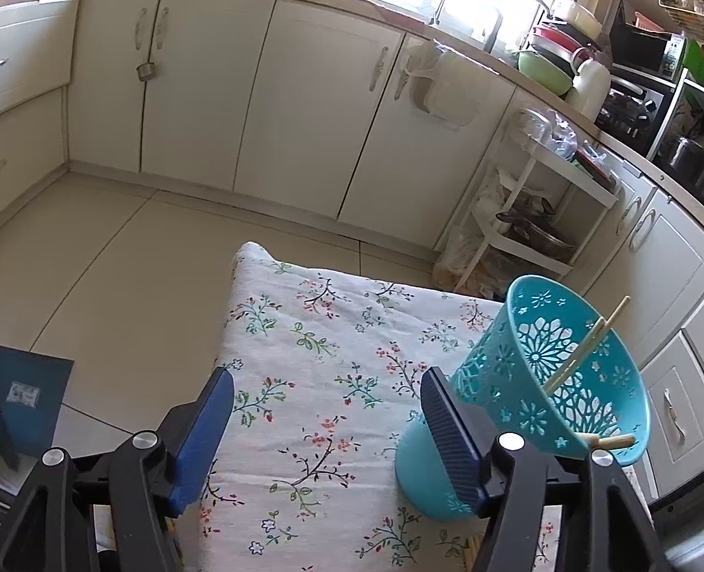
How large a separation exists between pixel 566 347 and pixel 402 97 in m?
0.878

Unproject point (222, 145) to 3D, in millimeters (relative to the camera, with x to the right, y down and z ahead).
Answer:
(-405, -450, 960)

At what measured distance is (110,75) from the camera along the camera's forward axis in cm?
73.5

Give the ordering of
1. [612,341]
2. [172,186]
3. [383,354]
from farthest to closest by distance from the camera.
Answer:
1. [172,186]
2. [383,354]
3. [612,341]

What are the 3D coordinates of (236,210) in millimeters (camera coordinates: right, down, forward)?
(-401, -263, 1119)

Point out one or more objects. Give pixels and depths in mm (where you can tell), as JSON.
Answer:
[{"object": "turquoise perforated holder", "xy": [542, 395], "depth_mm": 121}, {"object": "blue dustpan", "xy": [17, 385]}, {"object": "floral cloth", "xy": [328, 424], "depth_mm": 244}, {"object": "tiled floor", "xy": [107, 279], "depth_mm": 738}, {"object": "white shelf cart", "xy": [571, 171], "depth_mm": 725}]

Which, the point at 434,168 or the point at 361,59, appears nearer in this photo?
the point at 361,59

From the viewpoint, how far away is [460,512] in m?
0.189

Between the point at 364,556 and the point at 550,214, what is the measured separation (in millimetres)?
1051

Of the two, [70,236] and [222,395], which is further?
[70,236]

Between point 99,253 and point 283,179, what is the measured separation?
62.9 cm

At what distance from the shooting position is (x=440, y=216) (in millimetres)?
1130

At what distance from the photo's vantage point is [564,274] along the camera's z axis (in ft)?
3.170

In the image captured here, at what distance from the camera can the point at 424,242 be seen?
3.965 feet

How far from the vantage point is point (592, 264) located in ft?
2.859

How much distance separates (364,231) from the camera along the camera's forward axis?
118.9 centimetres

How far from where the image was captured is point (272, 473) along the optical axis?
0.659 ft

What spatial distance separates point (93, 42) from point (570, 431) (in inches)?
53.33
